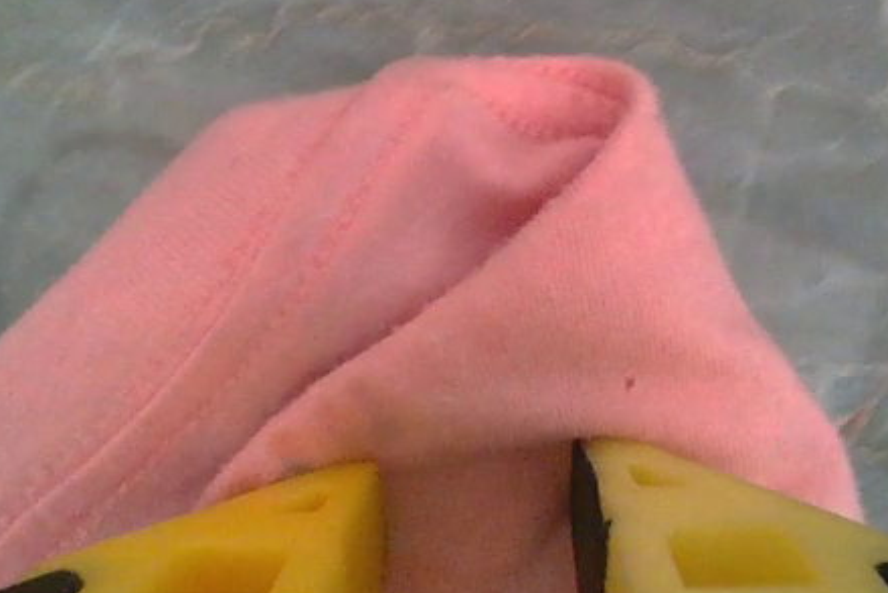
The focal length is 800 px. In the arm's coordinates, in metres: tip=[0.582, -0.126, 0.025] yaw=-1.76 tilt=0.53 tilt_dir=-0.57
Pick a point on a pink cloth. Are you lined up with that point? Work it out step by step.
Pink cloth: at (441, 272)
Going straight down, the gripper lands at: (475, 478)
Error right in the picture ≈ -0.004 m
Error up in the picture ≈ 0.025 m
Picture right, in the arm's axes = (cos(yaw), sin(yaw)) = (cos(-1.76), sin(-1.76)) = (-0.188, -0.982)
Picture up, in the arm's axes = (-sin(yaw), cos(yaw)) = (0.982, -0.188)
Move = error right × picture right + error up × picture up = -0.004 × (-0.188, -0.982) + 0.025 × (0.982, -0.188) = (0.025, -0.001) m
New position = tip + move = (0.582, -0.126) + (0.025, -0.001) = (0.607, -0.127) m
Distance to move = √(0.025² + (-0.001)²) = 0.025 m
Lined up (within 0.02 m)? 0.025 ≥ 0.02, so no
